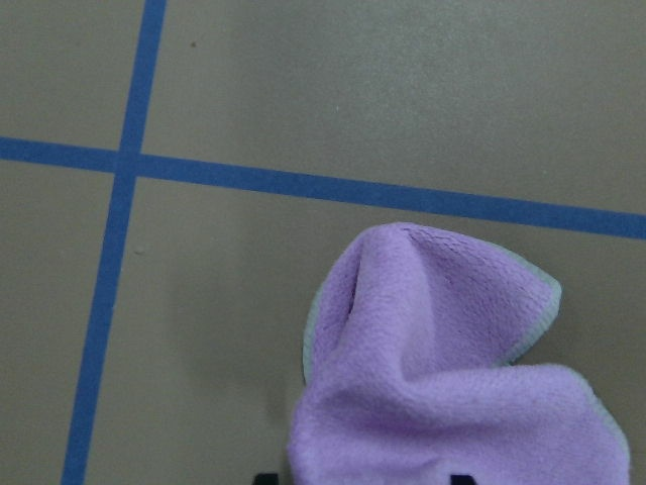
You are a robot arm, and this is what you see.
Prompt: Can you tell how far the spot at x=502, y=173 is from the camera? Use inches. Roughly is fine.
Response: 8

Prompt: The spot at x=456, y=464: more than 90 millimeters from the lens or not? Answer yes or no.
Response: Yes

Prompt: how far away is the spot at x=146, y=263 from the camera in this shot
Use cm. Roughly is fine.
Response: 20

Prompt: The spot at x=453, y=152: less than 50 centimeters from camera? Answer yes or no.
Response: Yes

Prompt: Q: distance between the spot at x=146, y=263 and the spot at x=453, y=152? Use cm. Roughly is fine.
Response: 14

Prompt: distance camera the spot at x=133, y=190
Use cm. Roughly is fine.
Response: 20

